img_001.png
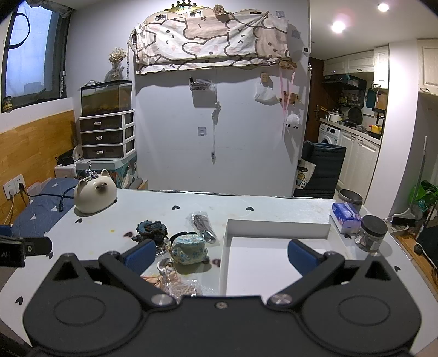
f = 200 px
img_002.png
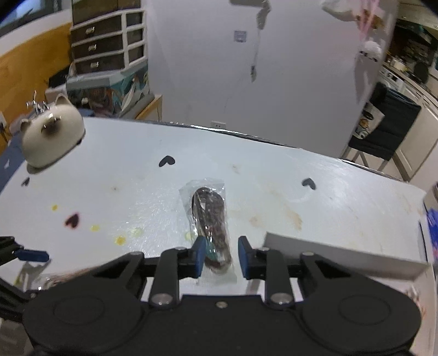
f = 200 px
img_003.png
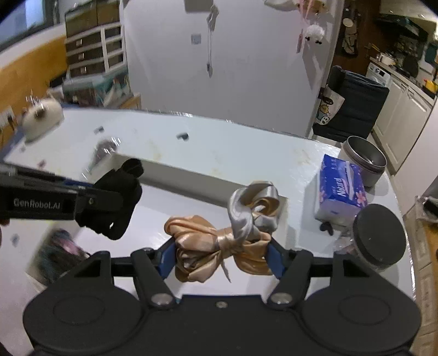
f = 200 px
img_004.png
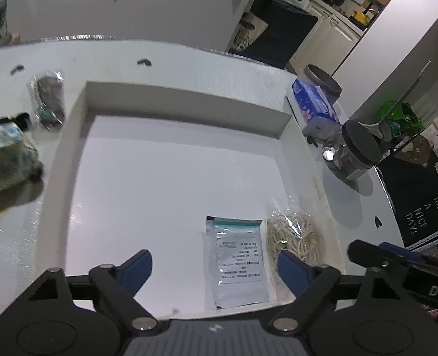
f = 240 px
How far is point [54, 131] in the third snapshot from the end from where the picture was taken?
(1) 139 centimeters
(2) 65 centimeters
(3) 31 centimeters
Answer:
3
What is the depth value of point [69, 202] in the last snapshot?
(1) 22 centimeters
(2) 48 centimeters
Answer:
1
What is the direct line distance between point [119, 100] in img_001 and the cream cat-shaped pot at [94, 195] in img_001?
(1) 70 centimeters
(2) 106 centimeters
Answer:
1
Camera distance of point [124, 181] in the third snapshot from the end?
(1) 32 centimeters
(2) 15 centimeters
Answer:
1
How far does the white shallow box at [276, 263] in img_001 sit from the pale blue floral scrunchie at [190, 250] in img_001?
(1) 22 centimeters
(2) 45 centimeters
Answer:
1
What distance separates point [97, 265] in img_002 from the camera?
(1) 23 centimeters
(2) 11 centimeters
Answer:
1
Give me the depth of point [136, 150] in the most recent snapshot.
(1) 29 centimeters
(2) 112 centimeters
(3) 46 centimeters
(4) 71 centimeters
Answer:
1
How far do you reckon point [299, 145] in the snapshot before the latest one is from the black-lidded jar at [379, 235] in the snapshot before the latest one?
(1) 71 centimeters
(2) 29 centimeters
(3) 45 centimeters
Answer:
2
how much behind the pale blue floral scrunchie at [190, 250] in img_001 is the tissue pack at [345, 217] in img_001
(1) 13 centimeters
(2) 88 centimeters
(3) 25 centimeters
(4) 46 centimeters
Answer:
1
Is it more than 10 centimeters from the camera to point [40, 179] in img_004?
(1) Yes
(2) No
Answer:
1
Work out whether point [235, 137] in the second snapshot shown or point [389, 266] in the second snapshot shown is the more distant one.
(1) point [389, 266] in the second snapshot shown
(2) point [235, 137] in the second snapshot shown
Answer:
2
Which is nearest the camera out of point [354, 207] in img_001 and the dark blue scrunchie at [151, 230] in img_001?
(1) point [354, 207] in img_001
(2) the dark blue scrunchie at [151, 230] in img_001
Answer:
2
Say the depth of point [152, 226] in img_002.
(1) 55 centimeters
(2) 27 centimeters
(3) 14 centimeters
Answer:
2
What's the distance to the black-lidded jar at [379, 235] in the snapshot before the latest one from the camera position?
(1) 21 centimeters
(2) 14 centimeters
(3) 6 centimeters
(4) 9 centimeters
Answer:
1
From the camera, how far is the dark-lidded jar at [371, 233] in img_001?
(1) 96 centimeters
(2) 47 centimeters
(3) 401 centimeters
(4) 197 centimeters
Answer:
2
